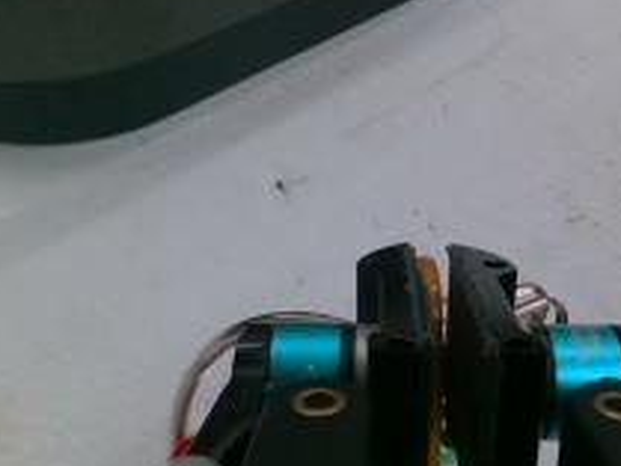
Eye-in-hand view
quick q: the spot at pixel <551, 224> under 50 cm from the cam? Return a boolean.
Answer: true
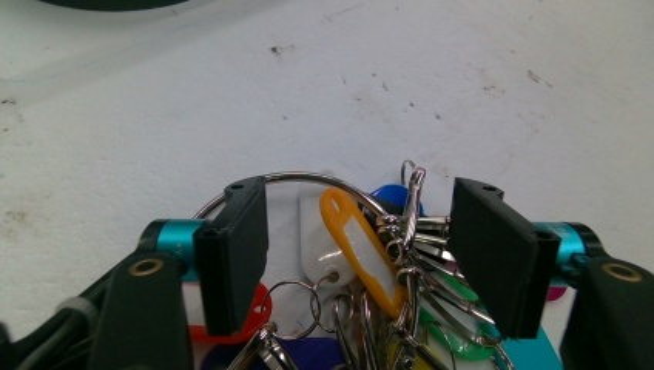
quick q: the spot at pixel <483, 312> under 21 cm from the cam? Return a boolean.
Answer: true
